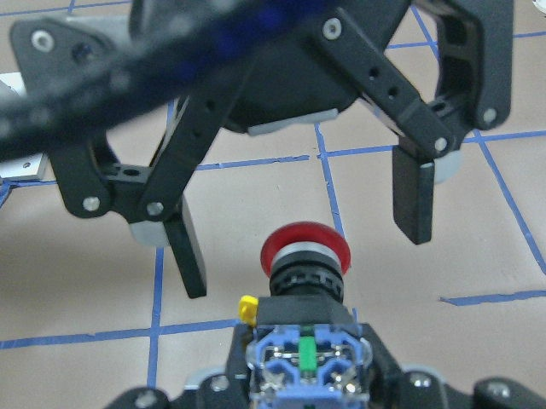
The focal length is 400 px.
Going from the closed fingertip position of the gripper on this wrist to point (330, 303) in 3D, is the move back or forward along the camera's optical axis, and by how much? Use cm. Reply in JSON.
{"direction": "back", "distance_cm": 2.6}

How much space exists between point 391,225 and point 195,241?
0.413 metres

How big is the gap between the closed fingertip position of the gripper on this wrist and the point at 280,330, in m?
0.039

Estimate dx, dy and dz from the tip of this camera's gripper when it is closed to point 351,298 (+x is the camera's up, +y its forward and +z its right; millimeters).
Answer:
(-55, 315, 81)

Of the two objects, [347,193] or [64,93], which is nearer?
[64,93]

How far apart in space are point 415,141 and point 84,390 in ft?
1.485

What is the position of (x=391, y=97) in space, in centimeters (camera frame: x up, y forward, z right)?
(3.4, 12.6, 3.7)

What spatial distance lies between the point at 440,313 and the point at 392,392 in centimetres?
39.3

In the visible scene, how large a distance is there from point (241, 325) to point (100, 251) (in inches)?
17.38

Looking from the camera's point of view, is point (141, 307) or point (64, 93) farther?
point (141, 307)

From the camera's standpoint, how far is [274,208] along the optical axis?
0.550 meters

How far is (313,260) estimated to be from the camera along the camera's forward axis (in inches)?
6.04

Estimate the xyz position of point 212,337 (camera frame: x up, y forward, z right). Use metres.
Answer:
(-0.154, 0.458, -0.071)

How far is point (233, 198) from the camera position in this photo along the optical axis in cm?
56.2

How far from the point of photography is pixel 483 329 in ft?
1.473

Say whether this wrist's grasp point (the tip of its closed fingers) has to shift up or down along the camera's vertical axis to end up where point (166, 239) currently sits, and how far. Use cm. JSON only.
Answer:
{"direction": "up", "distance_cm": 4.5}

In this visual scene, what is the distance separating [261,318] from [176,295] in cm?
38.3

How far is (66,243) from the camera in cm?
53.4

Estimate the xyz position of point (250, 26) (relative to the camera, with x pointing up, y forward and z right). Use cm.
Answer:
(4.3, 9.6, -0.6)

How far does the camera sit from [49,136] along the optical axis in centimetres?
9.9

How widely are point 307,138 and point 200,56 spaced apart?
0.528 meters

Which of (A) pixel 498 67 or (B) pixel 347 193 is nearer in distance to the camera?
(A) pixel 498 67

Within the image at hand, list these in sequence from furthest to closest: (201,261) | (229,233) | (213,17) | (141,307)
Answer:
(229,233) > (141,307) > (201,261) > (213,17)

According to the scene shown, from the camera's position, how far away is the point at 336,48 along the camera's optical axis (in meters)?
0.116

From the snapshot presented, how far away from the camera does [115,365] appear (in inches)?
17.57

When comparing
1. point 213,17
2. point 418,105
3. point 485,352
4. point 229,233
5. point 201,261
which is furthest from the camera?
point 229,233

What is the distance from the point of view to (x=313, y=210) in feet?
1.788
